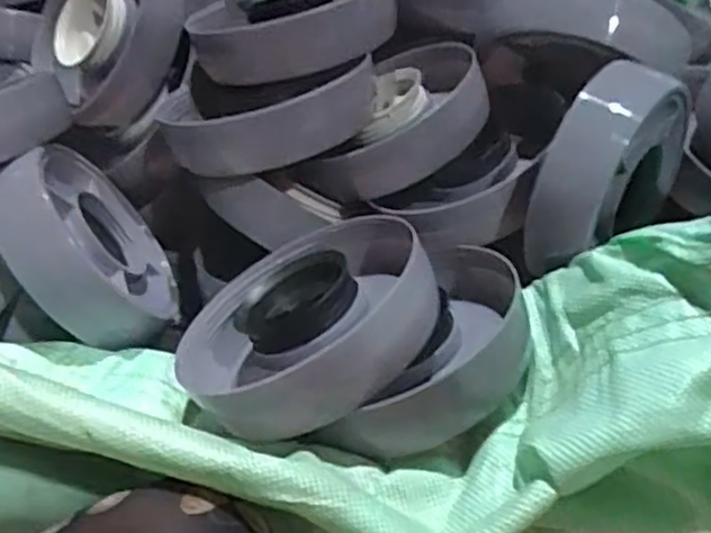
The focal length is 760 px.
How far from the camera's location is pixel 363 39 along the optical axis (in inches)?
21.48

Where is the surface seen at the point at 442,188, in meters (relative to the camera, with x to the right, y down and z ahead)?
(0.062, -0.056, 0.534)

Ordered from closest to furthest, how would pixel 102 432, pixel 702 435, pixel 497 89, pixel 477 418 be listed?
1. pixel 702 435
2. pixel 102 432
3. pixel 477 418
4. pixel 497 89

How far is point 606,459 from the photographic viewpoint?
338mm

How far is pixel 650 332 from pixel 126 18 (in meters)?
0.527

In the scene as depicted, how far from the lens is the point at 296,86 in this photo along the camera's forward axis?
1.766 ft

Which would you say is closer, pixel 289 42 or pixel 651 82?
pixel 651 82

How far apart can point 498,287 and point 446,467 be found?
5.06 inches

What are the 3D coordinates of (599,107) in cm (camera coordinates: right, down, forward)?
(14.3, -9.3, 43.6)

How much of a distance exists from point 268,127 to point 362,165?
7.1 centimetres

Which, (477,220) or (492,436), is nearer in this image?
(492,436)

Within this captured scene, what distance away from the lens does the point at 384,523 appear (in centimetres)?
36.3

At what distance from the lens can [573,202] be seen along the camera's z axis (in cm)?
45.6

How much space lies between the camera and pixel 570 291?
0.436 m

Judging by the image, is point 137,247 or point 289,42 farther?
point 137,247

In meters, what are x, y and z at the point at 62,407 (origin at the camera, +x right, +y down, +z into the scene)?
(-0.143, 0.069, 0.378)

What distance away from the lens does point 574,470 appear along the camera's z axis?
34.2cm

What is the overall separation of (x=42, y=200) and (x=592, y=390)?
0.380 metres

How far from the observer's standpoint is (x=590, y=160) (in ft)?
1.447

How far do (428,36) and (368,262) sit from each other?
21.0 cm

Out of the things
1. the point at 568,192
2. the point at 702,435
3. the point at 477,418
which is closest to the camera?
the point at 702,435

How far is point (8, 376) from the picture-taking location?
388 millimetres

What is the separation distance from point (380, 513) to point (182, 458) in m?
0.099
